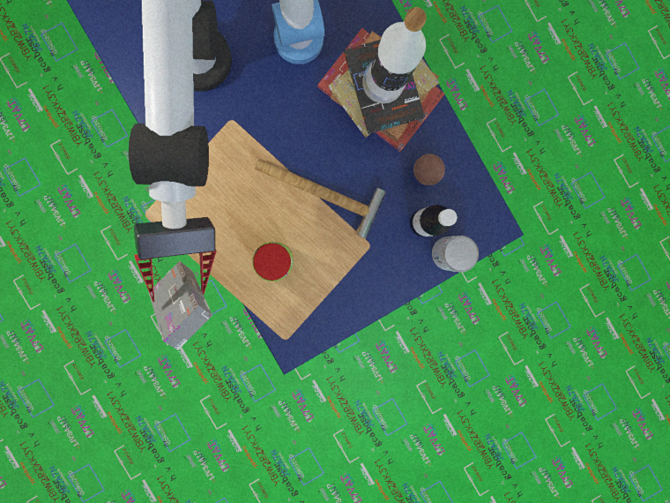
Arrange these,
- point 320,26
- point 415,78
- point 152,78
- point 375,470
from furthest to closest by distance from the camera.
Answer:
point 375,470
point 415,78
point 320,26
point 152,78

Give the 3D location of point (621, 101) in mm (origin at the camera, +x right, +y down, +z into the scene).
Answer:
(1024, -538, 2090)

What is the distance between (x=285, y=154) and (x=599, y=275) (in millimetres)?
1369

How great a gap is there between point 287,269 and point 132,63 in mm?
566

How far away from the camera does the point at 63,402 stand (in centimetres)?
199.9

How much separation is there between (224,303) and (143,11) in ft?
4.04

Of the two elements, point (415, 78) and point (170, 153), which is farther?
point (415, 78)

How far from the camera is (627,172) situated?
2092 mm

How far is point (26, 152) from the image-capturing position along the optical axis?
1.99 m

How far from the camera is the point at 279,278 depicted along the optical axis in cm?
115.3

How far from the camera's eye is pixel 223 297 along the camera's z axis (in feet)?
6.64

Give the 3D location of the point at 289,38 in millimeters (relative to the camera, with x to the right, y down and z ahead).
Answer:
(-89, -417, 1141)

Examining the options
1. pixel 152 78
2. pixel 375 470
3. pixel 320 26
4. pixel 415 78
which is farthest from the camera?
pixel 375 470

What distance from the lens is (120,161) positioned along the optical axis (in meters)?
2.00

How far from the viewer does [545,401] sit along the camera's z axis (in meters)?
2.08

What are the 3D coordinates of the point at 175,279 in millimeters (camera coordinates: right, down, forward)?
(-313, 55, 1148)

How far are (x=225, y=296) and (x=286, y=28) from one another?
43.69 inches

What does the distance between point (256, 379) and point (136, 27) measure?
1219 millimetres

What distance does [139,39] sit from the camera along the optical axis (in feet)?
4.11

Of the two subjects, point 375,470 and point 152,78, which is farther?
point 375,470

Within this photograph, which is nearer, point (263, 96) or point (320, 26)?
point (320, 26)

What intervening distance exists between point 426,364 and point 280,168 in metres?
1.09

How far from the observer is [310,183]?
124.7cm
